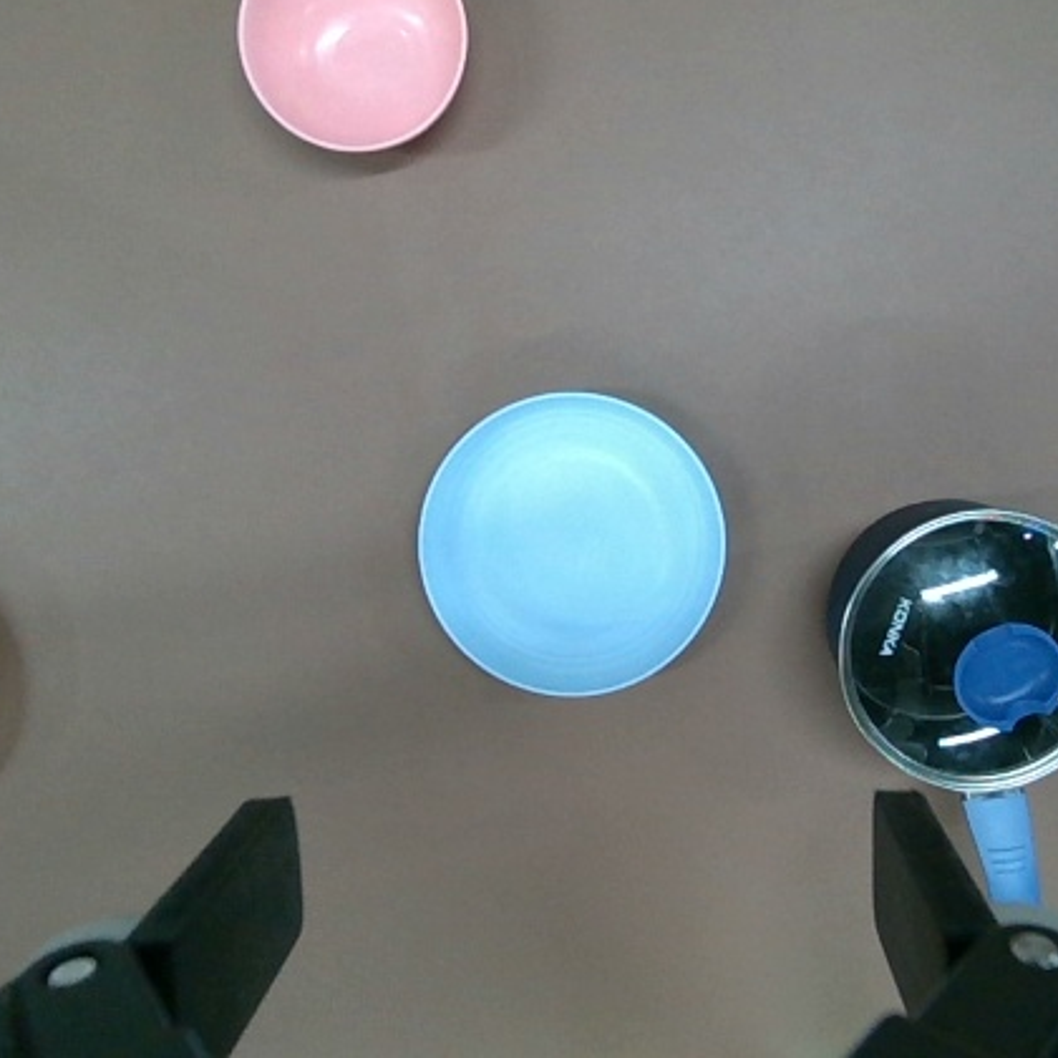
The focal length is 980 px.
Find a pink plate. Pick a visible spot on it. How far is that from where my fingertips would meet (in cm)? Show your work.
Where the fingertips would meet: at (587, 812), depth ~ 16.4 cm
Pink plate: at (351, 26), depth ~ 61.9 cm
Ahead = object depth - fingertip depth = 61.9 - 16.4 = 45.5 cm
Right of the fingertips ~ -18.1 cm
Down from the fingertips ~ -33.5 cm
Total distance = sqrt(ahead**2 + right**2 + down**2) = sqrt(45.5**2 + (-18.1)**2 + (-33.5)**2) = 59.3 cm
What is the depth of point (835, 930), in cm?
67.7
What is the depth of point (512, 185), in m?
0.637
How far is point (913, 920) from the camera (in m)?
0.124
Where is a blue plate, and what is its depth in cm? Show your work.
Pixel: (570, 515)
Edges: (419, 544), (724, 544)
Size in the image = 724 - 419 = 305 px
True size ~ 20.0 cm
Depth = focal length * true size / size in the image = 980 * 20.0 / 305 = 64.3 cm
